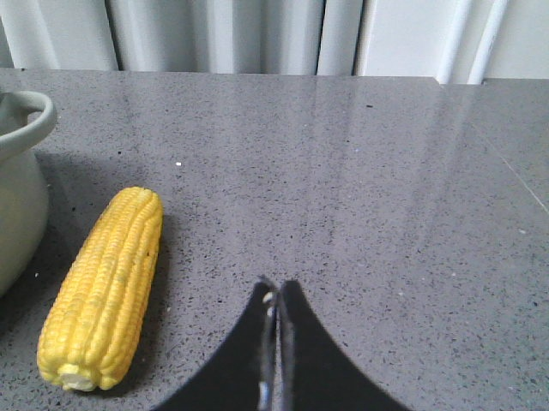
Q: how much further does the gripper need to advance to be level with the bright yellow corn cob at column 88, row 342
A: ~8.0 cm
Q: In the camera's picture, would you move the gripper up or down to point at the bright yellow corn cob at column 88, row 342?
A: Down
Q: Is the bright yellow corn cob at column 88, row 342 leftwards compared to the claw?
A: Yes
